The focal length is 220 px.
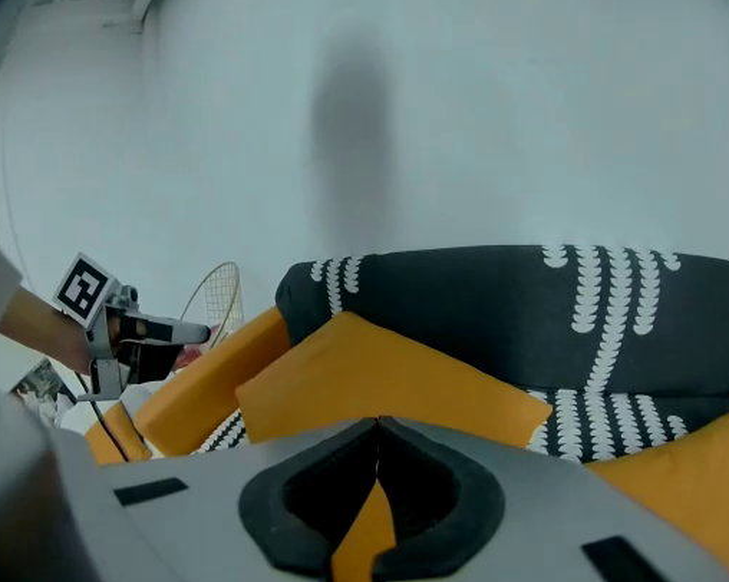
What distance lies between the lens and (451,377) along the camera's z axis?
0.991ft

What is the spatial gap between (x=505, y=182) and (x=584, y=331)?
0.327m

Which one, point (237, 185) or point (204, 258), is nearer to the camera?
point (237, 185)

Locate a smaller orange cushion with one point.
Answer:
(728, 485)

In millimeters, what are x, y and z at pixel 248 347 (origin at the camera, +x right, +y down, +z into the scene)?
(-354, 167, 614)

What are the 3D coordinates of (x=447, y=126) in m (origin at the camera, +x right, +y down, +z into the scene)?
(0.158, -0.333, 0.366)

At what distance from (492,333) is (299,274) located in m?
0.583

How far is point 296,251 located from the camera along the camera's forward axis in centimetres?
71.7

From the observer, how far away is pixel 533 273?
340 mm

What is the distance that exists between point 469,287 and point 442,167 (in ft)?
0.846

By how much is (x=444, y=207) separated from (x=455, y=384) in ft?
1.183

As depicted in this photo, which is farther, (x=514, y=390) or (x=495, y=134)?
(x=495, y=134)

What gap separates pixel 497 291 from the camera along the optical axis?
0.383 metres

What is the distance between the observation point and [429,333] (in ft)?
1.563

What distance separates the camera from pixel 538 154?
0.299 meters

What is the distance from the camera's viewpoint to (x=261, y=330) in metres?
0.666

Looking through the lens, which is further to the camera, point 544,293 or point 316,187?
point 316,187

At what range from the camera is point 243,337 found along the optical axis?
623 mm
